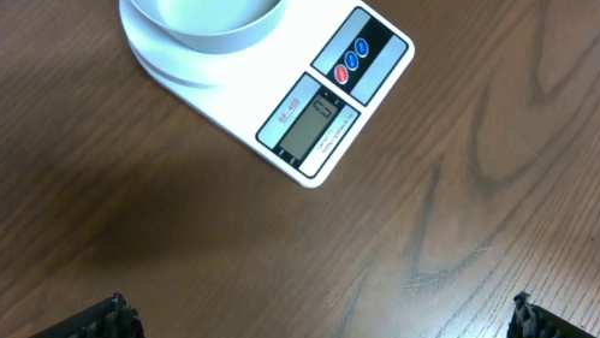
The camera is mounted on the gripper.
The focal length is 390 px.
How far away from the viewer does pixel [369, 319] sit?
Answer: about 11.4 inches
Depth ordering question: pixel [9, 40] in front of pixel [514, 262] relative to the camera? Write 1 for yes and 0 for no.
Answer: 0
Farther one, pixel [87, 30] or pixel [564, 251]?
Answer: pixel [87, 30]
